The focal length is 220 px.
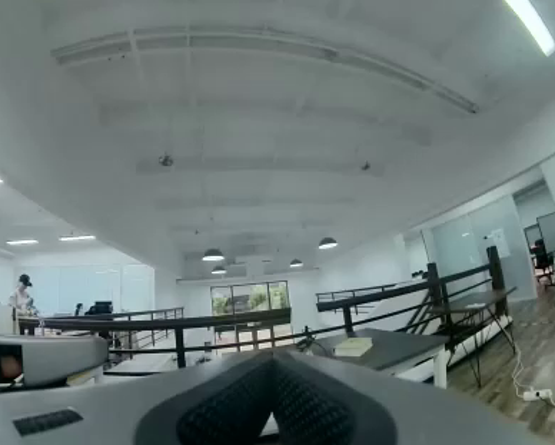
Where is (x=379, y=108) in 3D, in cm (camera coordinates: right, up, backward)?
(152.3, 173.4, -289.9)

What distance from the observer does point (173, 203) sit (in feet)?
14.941

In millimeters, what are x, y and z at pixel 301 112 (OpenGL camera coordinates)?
(332, 1557, -2887)

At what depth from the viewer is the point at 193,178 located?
3960 mm

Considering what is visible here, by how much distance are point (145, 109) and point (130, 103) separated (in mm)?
194

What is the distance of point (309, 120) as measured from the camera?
3066mm

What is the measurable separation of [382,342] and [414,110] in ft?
11.430

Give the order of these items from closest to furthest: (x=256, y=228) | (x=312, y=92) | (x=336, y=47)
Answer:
1. (x=336, y=47)
2. (x=312, y=92)
3. (x=256, y=228)

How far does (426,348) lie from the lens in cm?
79.8

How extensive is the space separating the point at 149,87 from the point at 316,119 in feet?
7.406

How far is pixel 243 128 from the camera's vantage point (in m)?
3.048

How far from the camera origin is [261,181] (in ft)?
14.317

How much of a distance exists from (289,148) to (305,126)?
544 millimetres

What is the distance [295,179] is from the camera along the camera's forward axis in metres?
4.525

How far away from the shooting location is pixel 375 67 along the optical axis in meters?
2.099

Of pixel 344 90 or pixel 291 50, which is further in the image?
pixel 344 90

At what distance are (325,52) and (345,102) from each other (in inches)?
37.67

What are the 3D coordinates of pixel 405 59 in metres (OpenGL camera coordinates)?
(1.452, 1.890, -1.965)

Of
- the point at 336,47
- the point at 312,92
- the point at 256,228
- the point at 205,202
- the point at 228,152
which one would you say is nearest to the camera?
the point at 336,47

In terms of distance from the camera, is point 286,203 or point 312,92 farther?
point 286,203

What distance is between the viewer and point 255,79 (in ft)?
7.518

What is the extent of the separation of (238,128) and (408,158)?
3603mm

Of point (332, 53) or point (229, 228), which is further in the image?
point (229, 228)
